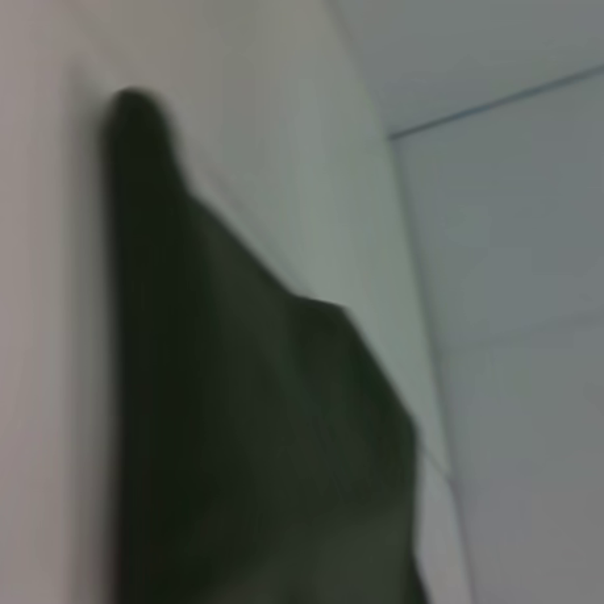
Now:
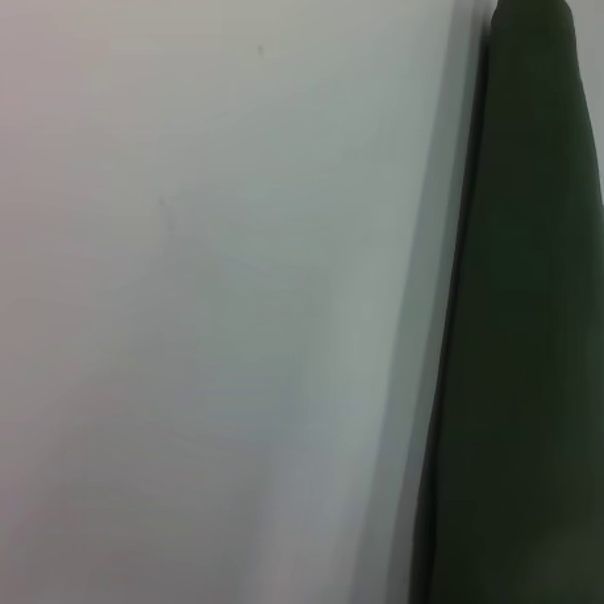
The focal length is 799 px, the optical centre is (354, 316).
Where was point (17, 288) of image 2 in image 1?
out of view
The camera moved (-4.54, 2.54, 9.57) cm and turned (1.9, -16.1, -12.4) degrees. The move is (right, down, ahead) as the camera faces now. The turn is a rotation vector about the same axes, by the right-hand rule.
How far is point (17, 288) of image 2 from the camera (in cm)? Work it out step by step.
Same point in image 1: out of view, so can't triangulate
Depth ≈ 10.1 cm
